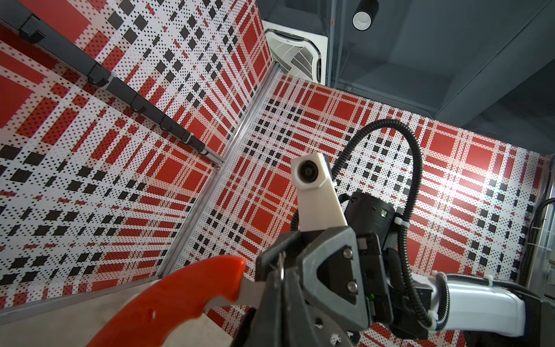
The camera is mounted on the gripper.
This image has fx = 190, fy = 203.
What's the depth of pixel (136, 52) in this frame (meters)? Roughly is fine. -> 0.41 m.
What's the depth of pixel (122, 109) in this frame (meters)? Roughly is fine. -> 0.43 m.
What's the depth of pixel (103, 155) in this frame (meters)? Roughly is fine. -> 0.44 m.
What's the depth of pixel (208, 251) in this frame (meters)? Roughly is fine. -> 0.76 m.
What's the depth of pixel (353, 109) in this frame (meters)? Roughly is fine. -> 0.79 m.
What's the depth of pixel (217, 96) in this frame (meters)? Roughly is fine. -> 0.67 m.
